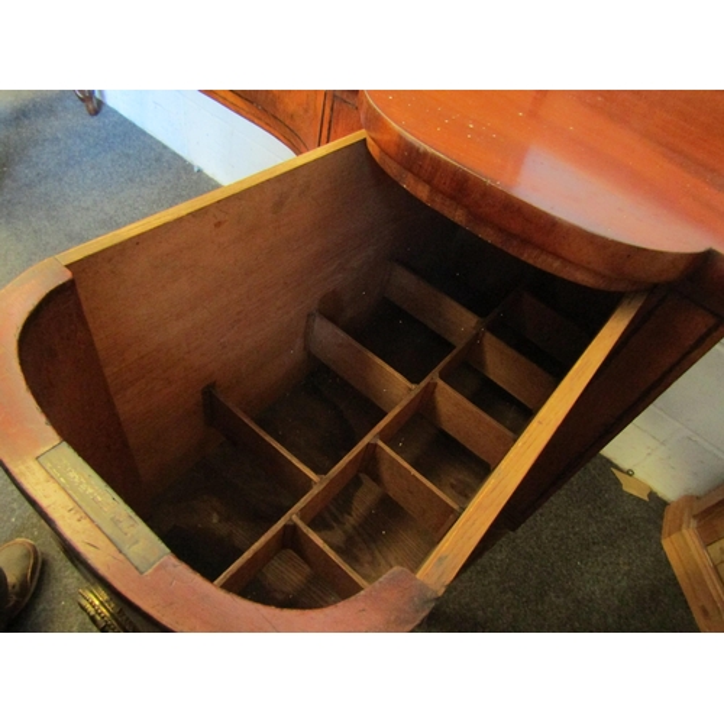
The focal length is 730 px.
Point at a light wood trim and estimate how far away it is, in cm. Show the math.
Position in the image: (200, 203)
Edge pixels: (55, 258), (365, 133)
Span in pixels = √((365 - 55)² + (258 - 133)²) = 334 px
True span ≈ 30.3 cm
Depth = focal length · true span / span in pixels = 730 · 30.3 / 334 = 66.2 cm
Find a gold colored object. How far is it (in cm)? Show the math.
Position in the image: (104, 611)
Edge pixels: (80, 590), (136, 632)
Span in pixels = √((136 - 80)² + (632 - 590)²) = 70 px
True span ≈ 7.1 cm
Depth = focal length · true span / span in pixels = 730 · 7.1 / 70 = 74.0 cm
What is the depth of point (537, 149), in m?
0.739
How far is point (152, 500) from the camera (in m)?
0.888
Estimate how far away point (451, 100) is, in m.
0.771
